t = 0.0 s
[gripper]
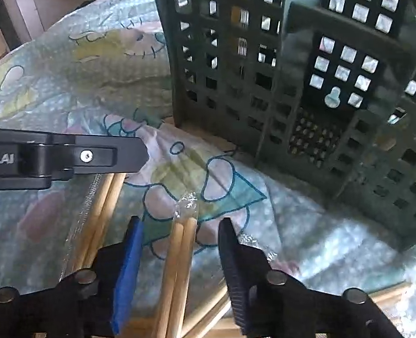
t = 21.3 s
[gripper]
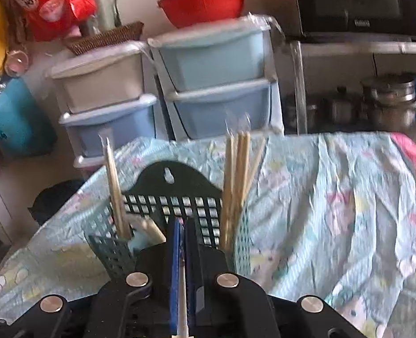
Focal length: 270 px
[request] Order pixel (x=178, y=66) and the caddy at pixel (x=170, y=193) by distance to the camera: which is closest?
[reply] the caddy at pixel (x=170, y=193)
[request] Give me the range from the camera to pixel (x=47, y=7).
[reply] 70.0 cm
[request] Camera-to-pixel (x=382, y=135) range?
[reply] 57.8 cm
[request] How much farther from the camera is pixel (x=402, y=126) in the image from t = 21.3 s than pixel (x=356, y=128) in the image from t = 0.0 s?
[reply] 68.3 cm
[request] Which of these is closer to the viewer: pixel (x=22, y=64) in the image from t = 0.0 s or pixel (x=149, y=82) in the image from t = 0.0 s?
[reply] pixel (x=149, y=82) in the image from t = 0.0 s
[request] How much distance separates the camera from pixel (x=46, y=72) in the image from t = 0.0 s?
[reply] 21.5 cm
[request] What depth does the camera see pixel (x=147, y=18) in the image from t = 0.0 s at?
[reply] 26.4 cm
